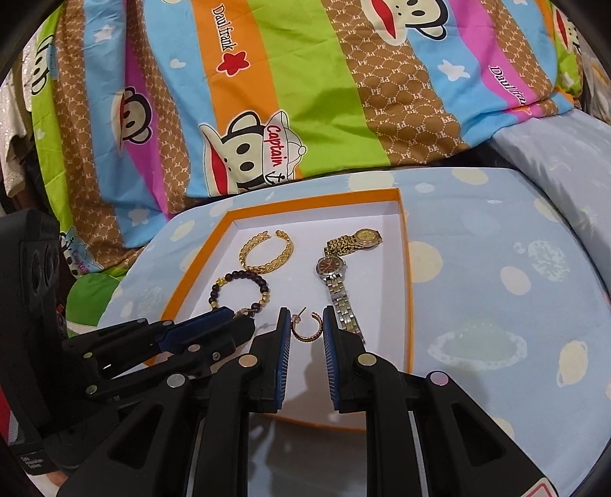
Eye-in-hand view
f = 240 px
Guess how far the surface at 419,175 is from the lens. Its depth is about 10.6 inches.
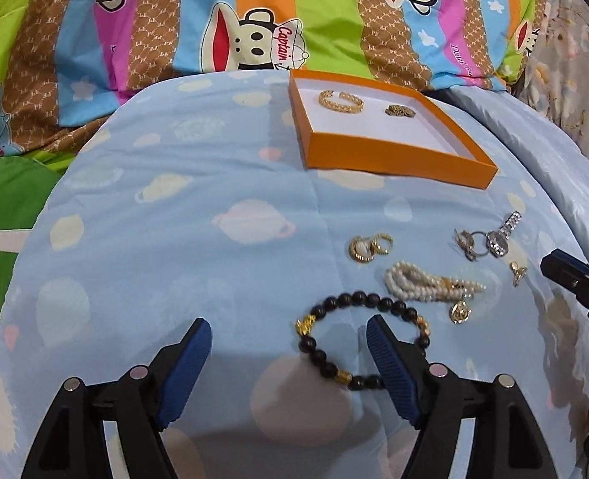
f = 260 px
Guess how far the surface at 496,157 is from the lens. Its depth is about 11.6 inches.
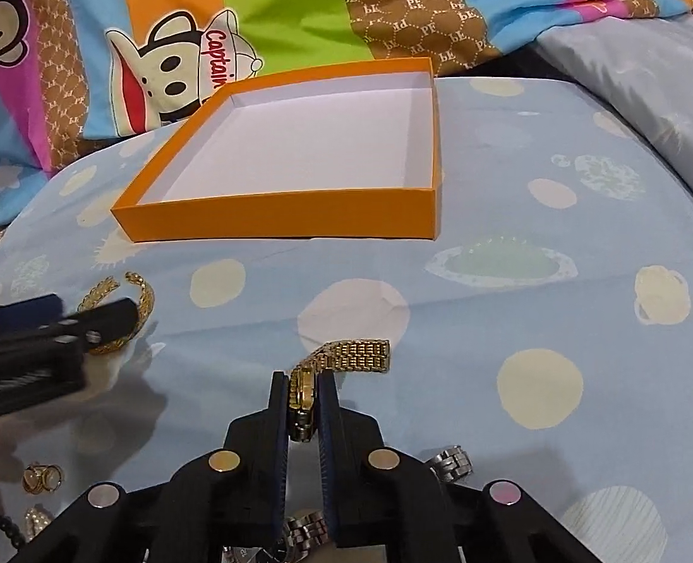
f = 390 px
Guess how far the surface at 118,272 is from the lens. Its depth is about 9.0 inches.
